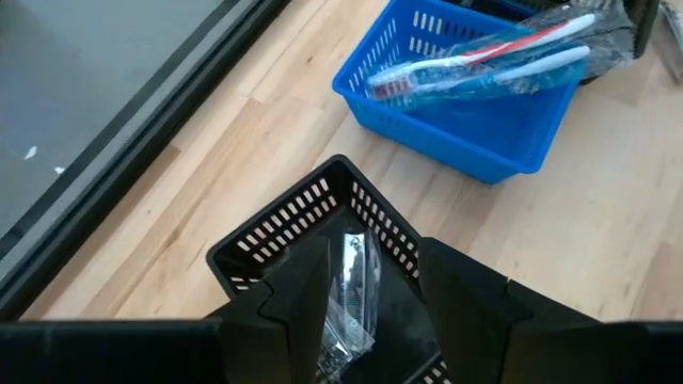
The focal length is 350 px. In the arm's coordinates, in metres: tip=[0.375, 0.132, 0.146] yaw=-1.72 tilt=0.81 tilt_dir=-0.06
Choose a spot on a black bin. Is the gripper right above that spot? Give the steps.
Black bin: at (288, 230)
Where the gripper would land: (380, 315)
Offset right in the picture ≈ -0.063 m
Offset up in the picture ≈ 0.056 m
Picture right, in the arm's axes = (cos(yaw), sin(yaw)) = (cos(-1.72), sin(-1.72)) = (-0.149, -0.989)
Picture up, in the arm's axes = (-sin(yaw), cos(yaw)) = (0.989, -0.149)
Move = offset right × picture right + offset up × picture up = -0.063 × (-0.149, -0.989) + 0.056 × (0.989, -0.149) = (0.065, 0.054) m
Goal = tip + move = (0.375, 0.132) + (0.065, 0.054) = (0.440, 0.186) m
Distance to move = √(0.065² + 0.054²) = 0.085 m
Lined up (within 0.02 m)? 0.085 ≥ 0.02, so no
